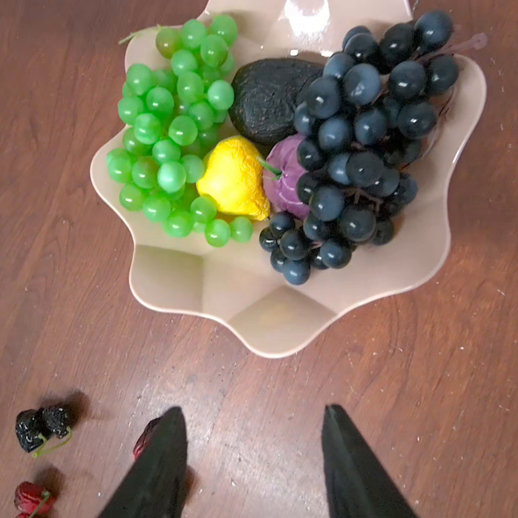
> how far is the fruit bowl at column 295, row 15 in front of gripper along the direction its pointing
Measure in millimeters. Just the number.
233
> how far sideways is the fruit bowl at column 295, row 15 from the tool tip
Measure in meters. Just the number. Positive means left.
-0.034
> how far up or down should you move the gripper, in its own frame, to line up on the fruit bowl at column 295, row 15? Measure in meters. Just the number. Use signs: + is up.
0.107
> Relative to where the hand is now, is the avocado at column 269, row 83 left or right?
right
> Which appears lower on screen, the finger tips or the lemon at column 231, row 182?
the finger tips
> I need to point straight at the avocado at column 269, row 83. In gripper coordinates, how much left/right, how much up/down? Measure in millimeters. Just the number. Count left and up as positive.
(-12, 67)
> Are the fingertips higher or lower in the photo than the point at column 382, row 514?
higher
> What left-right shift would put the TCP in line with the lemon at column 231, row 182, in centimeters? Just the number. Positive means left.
1.4
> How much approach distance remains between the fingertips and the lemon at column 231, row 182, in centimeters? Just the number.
16.5
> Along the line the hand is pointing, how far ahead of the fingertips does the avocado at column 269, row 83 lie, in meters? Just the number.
0.185
